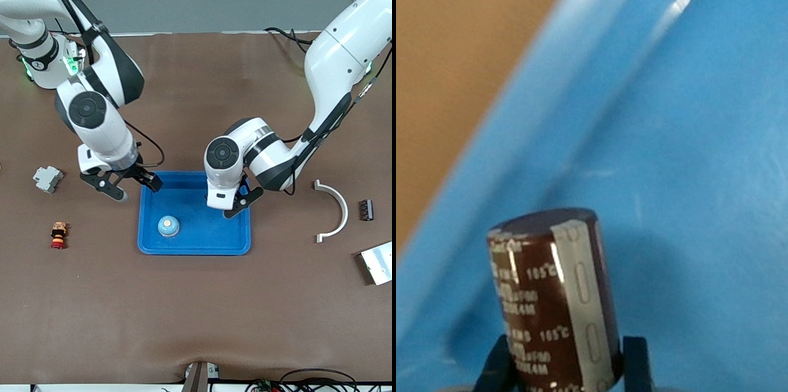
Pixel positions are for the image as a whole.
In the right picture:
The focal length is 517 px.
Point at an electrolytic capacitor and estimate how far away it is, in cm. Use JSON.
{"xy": [553, 303], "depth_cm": 12.1}
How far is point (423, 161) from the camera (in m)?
0.19
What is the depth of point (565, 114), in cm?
15.9
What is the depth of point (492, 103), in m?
0.18
